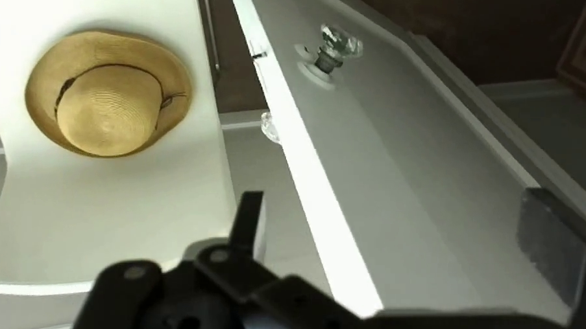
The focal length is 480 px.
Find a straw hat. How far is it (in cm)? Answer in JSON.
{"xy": [109, 86], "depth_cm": 85.3}
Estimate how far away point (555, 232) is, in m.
0.14
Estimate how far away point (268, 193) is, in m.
1.33
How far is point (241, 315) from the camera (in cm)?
9.9
